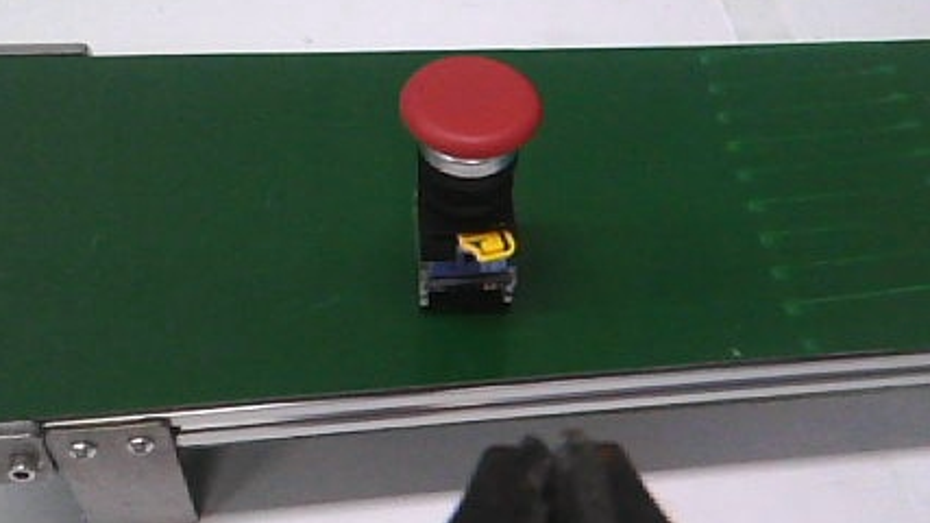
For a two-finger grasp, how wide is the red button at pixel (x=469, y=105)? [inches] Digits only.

1.5

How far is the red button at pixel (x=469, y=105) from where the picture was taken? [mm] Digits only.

296

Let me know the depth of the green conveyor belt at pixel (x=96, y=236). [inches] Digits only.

13.5

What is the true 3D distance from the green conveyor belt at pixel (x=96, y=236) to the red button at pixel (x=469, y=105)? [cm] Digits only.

13.5

